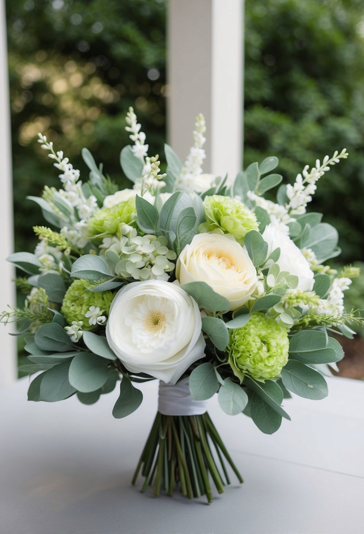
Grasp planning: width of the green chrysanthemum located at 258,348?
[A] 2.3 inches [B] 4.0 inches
[A]
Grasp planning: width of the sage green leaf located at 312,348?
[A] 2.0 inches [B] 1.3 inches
[B]
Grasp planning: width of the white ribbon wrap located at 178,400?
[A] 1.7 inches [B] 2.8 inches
[A]
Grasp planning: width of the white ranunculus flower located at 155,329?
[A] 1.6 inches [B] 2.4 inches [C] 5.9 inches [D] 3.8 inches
[D]
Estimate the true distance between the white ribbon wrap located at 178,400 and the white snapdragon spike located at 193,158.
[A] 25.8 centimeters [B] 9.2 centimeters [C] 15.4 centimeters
[A]
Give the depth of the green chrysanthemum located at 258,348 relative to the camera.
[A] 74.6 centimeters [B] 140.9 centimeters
[A]
